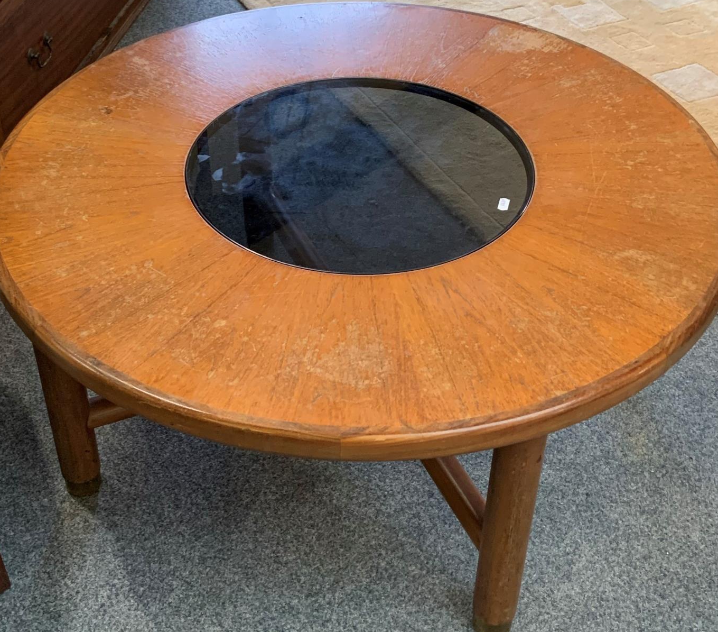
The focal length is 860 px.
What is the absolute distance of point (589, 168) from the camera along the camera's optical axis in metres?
1.26

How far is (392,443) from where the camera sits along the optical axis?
0.89 metres

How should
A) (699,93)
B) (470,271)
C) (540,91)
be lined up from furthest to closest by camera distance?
(699,93), (540,91), (470,271)

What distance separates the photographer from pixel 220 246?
1.14 m

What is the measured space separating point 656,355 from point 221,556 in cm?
79

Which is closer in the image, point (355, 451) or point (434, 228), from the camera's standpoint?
point (355, 451)

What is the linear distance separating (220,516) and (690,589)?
78 cm

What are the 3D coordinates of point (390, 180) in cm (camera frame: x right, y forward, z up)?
(5, 130, 21)

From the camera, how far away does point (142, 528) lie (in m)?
1.44

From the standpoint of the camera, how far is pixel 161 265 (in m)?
1.10

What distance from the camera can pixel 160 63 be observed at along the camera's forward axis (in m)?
1.48

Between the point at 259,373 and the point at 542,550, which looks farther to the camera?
the point at 542,550

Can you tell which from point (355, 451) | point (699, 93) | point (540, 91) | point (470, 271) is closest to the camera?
point (355, 451)

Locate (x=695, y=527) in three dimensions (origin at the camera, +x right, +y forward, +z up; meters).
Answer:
(0.57, 1.46, -0.36)

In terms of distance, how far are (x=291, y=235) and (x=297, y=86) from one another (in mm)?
384

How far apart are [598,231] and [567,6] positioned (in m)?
2.11

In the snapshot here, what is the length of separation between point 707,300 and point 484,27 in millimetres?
772

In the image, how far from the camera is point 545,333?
3.32 feet

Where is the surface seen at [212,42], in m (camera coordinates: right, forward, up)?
(-0.26, 1.54, 0.49)

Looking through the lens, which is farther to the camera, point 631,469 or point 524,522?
point 631,469

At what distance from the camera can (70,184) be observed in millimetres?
1220

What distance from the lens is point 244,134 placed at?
1.37 m

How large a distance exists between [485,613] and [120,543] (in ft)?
1.97
